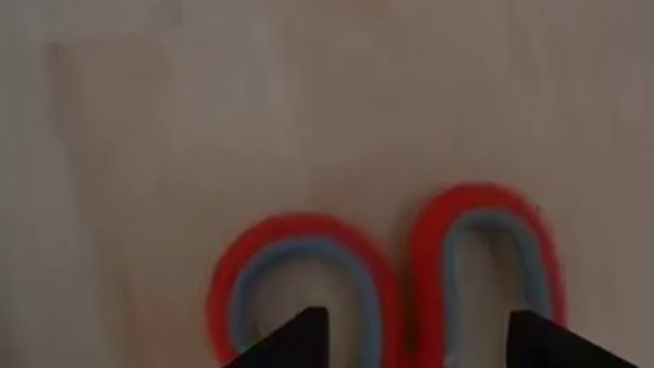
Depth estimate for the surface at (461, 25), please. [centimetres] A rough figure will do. 14
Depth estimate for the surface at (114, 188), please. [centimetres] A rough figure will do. 13
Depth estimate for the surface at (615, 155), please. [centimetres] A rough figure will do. 14
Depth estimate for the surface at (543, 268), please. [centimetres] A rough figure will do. 13
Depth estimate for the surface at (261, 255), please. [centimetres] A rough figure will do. 13
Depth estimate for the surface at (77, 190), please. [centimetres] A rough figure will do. 13
